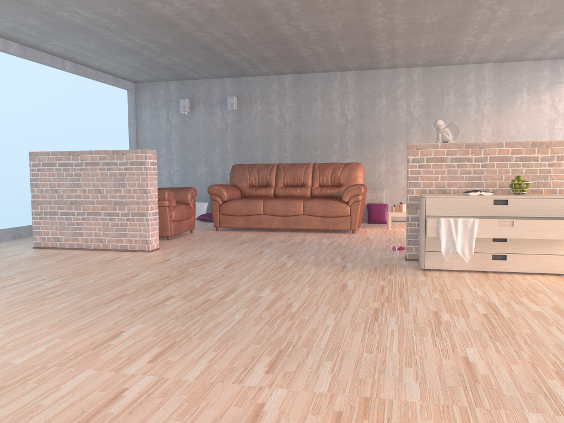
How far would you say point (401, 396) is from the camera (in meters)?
1.74

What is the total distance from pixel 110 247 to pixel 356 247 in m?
2.61

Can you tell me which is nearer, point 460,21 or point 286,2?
point 286,2

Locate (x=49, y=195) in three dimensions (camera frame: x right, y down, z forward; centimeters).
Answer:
(-251, -18, 527)

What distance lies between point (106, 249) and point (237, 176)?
9.16 ft

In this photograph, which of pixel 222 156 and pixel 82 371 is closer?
pixel 82 371

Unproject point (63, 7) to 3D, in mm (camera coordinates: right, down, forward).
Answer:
(-2184, -2036, 4873)

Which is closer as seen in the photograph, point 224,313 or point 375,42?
point 224,313

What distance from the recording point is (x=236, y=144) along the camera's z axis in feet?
28.1

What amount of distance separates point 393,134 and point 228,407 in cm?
684

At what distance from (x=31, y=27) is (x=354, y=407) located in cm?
566

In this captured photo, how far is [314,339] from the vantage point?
2.35 metres

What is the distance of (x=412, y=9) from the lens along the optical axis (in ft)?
16.4

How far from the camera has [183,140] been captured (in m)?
8.78

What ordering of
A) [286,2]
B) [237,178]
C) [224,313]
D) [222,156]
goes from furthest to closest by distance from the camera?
1. [222,156]
2. [237,178]
3. [286,2]
4. [224,313]

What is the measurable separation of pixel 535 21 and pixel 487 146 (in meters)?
2.25

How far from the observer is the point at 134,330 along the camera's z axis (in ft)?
8.24

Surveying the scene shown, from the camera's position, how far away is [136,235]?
5061 mm

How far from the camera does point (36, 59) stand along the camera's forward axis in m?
6.50

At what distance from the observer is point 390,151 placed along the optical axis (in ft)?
26.1

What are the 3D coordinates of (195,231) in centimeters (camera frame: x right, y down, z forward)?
(-122, 28, 686)

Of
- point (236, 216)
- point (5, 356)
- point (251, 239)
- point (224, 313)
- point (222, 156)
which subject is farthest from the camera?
point (222, 156)

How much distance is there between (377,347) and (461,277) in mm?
1744
